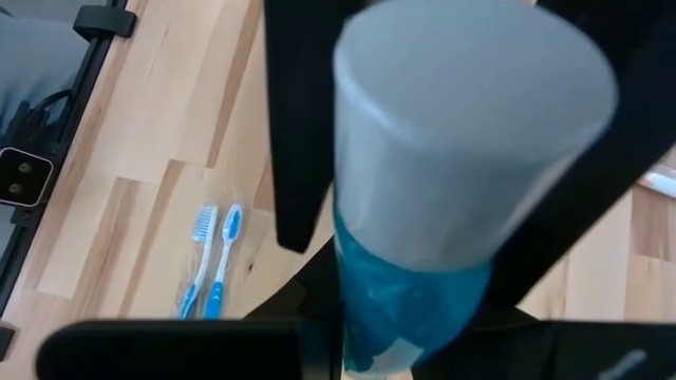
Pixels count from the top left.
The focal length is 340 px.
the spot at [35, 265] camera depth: 29.5cm
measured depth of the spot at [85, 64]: 33.2cm
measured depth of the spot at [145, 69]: 32.8cm
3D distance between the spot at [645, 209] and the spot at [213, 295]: 36.1cm
